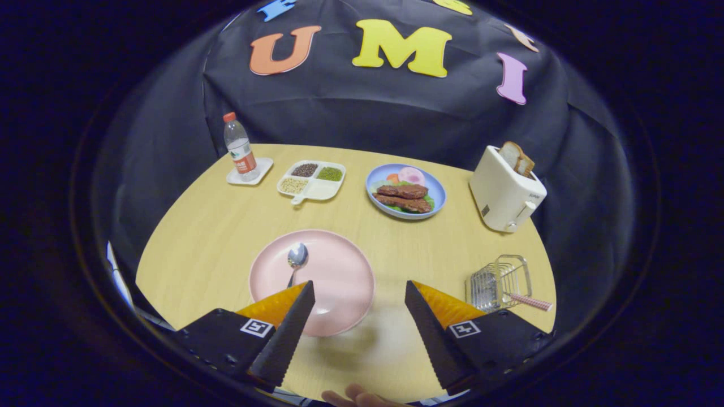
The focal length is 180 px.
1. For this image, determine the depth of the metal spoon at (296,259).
28.0 cm.
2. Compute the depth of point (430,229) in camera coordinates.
38.2 cm.
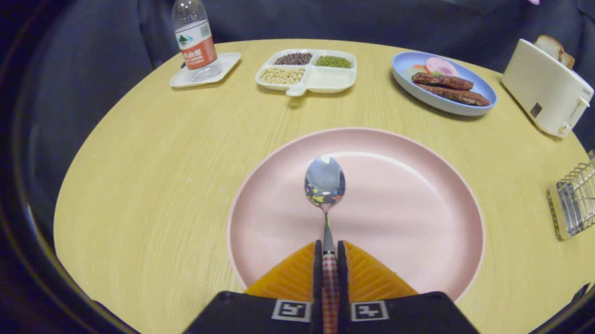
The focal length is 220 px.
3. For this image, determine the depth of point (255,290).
8.7 cm.
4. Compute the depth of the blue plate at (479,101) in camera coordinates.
21.5 cm.
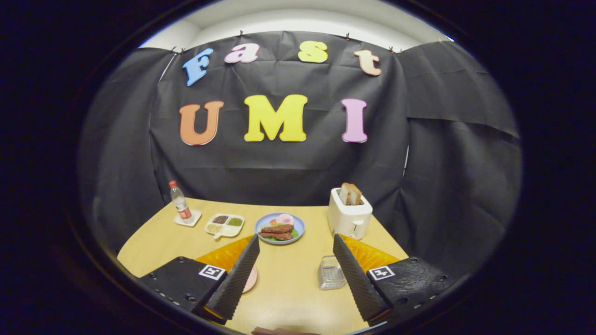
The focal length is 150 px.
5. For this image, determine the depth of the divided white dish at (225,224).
53.0 cm.
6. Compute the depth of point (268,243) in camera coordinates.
48.3 cm.
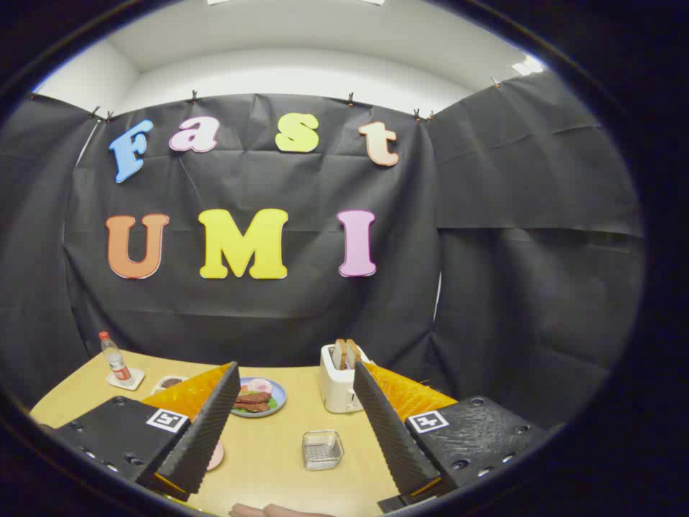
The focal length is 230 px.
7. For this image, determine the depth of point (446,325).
93.8 cm.
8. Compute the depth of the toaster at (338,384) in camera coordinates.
47.5 cm.
